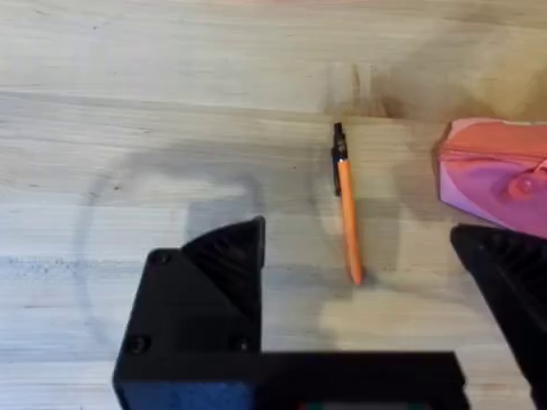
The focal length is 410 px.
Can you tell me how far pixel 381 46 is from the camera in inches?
15.00

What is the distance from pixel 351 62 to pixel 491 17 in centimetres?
14.0

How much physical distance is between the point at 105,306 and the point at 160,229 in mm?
83

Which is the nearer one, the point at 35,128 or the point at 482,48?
the point at 35,128

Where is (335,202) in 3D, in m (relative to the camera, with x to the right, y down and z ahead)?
(0.056, -0.003, 0.379)

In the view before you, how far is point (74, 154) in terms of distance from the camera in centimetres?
35.4

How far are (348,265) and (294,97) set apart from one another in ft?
0.53

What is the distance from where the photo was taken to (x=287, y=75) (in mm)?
373

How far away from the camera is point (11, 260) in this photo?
0.35 metres

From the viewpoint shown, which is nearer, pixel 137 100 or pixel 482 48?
pixel 137 100

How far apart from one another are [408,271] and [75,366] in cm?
31.0

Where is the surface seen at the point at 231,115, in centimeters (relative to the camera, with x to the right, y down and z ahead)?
(-3.7, -7.9, 36.8)

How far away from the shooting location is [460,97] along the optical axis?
389 millimetres

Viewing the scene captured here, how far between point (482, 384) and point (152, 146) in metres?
0.38

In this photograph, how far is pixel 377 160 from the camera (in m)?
0.38

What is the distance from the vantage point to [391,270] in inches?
15.19

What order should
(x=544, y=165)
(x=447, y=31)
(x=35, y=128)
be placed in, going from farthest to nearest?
(x=447, y=31)
(x=35, y=128)
(x=544, y=165)

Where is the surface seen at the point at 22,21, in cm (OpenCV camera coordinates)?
(-21.2, -15.5, 34.8)

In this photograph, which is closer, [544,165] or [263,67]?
[544,165]

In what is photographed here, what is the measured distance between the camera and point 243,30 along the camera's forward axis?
36.8 centimetres

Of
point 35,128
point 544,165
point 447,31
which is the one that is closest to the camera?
point 544,165

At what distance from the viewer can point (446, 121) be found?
1.274ft

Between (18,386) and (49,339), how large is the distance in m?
0.05
